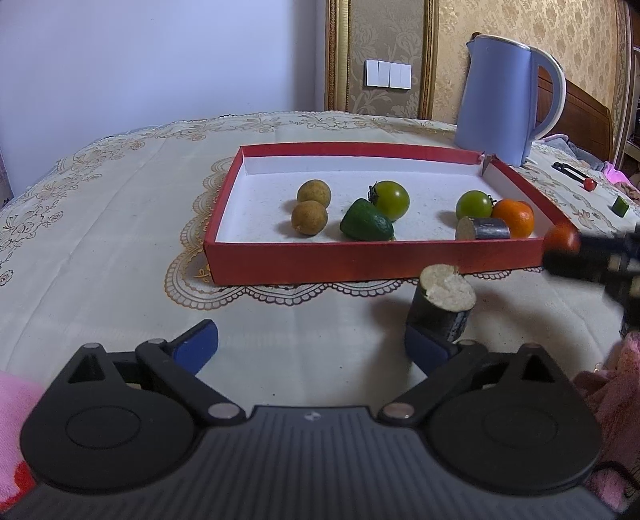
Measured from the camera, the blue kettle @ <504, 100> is 0.369 metres away.
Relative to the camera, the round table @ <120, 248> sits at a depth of 0.214 metres.
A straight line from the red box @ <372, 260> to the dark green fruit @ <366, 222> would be 0.041 metres long.
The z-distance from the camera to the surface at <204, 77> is 0.750 metres.
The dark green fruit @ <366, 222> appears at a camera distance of 0.205 metres.
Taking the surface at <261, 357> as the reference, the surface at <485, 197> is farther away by 0.088 metres.
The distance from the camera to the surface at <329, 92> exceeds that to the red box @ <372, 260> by 0.631 metres.
